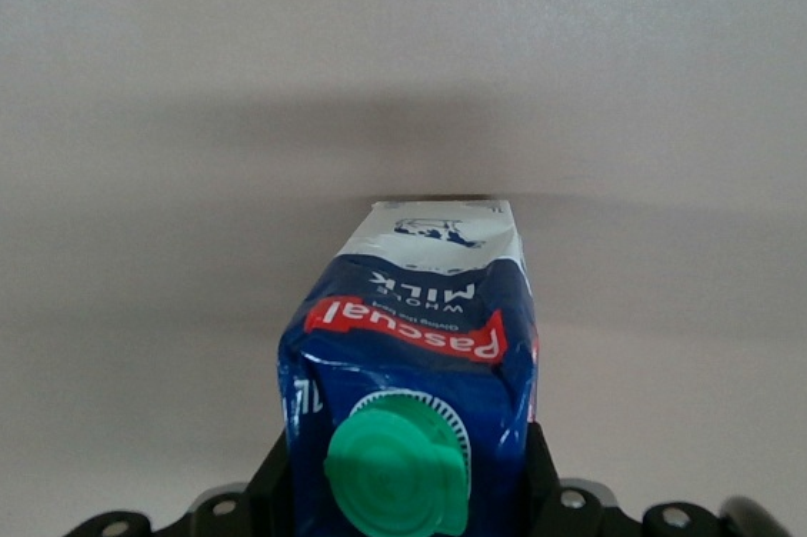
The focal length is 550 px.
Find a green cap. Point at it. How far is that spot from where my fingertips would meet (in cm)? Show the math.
Where the fingertips would meet: at (412, 446), depth ≈ 16.4 cm
Green cap: at (396, 464), depth ≈ 12.4 cm
Forward = object depth − fingertip depth = 12.4 − 16.4 = -4.0 cm
Right of the fingertips ≈ -0.1 cm
Down from the fingertips ≈ -1.0 cm
Total distance = √(forward² + right² + down²) = √((-4.0)² + (-0.1)² + (-1.0)²) = 4.1 cm
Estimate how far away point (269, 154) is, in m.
0.327
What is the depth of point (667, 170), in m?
0.319
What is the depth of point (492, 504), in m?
0.129
